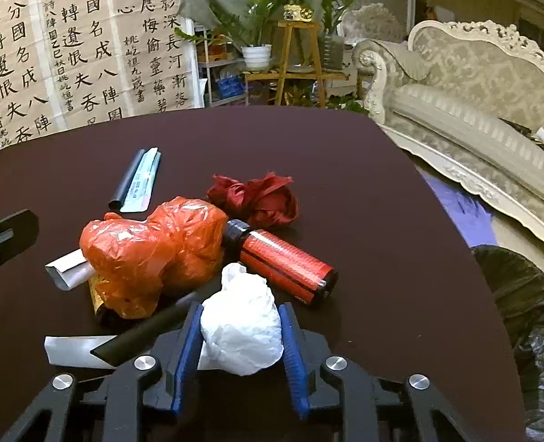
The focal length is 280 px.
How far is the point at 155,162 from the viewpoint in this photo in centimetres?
25.0

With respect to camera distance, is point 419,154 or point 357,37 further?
point 357,37

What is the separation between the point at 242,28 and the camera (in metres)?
1.153

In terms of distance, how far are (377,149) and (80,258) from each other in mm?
303

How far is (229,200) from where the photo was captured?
18.4cm

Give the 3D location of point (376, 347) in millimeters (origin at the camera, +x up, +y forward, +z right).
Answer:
(-64, 127, 56)

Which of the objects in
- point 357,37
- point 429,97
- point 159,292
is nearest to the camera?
point 159,292

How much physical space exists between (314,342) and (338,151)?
23.3 cm

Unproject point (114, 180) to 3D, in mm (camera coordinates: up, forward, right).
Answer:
(42, 238, -151)

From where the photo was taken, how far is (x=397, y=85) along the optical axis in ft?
4.584

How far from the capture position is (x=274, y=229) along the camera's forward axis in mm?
190

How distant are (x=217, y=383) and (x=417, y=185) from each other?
24.1 cm

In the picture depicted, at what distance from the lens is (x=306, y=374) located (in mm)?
73

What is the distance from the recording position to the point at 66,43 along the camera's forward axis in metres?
0.658

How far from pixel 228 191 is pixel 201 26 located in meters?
1.324

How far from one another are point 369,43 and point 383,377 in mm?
1804

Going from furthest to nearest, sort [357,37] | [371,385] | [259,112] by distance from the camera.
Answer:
[357,37], [259,112], [371,385]

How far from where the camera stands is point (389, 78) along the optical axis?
4.532 feet

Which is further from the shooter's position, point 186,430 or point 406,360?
point 406,360

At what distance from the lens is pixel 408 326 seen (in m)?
0.136

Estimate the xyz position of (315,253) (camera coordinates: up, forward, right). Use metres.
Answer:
(-0.020, 0.175, 0.028)

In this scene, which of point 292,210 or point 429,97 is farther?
point 429,97

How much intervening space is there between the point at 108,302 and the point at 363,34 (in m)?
3.410
